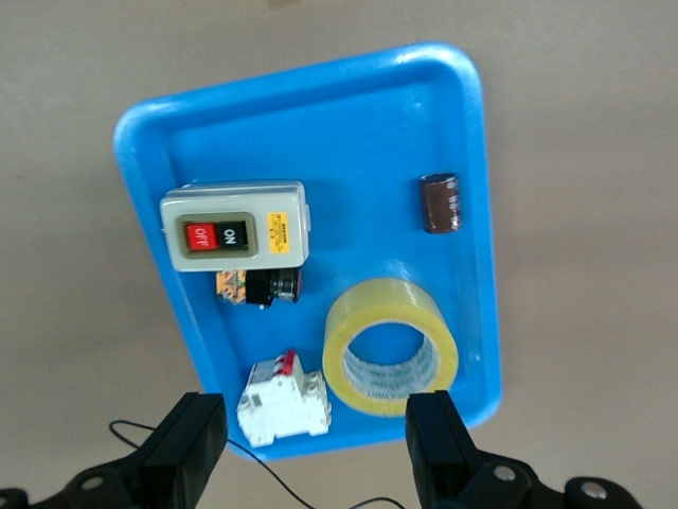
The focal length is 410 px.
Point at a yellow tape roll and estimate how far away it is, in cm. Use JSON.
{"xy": [377, 389], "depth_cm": 36.0}
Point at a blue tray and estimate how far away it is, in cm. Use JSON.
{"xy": [354, 127], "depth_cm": 31.5}
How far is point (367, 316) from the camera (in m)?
0.320
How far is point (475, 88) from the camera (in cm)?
28.0
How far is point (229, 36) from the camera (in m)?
0.292
